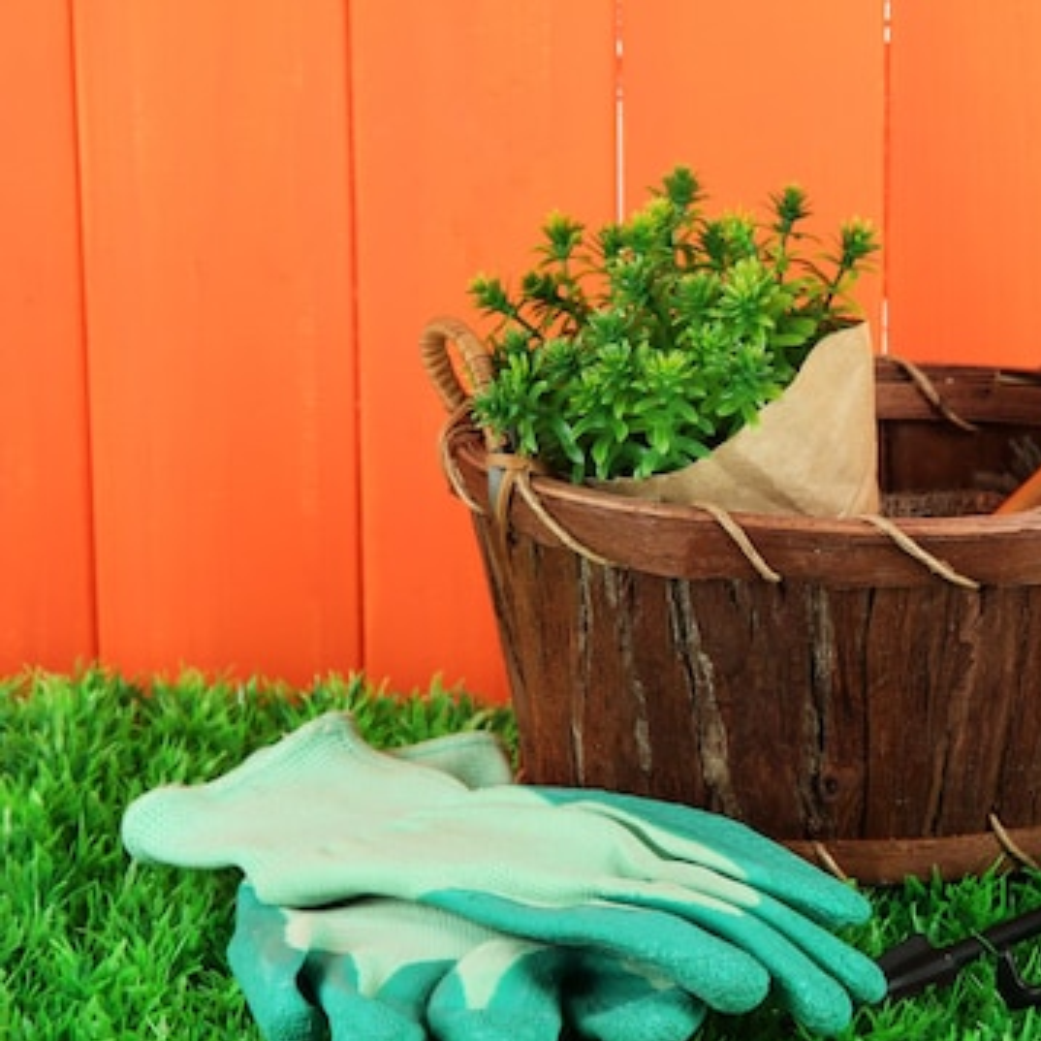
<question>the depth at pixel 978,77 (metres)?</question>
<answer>1.49 m</answer>
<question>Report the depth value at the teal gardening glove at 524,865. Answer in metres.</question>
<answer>1.18 m</answer>
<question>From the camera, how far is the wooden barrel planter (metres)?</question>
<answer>1.21 m</answer>
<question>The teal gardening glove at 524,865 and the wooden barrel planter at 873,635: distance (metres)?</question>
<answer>0.13 m</answer>
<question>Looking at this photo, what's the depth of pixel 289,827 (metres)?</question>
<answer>1.25 m</answer>
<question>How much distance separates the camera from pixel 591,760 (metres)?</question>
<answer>1.26 m</answer>
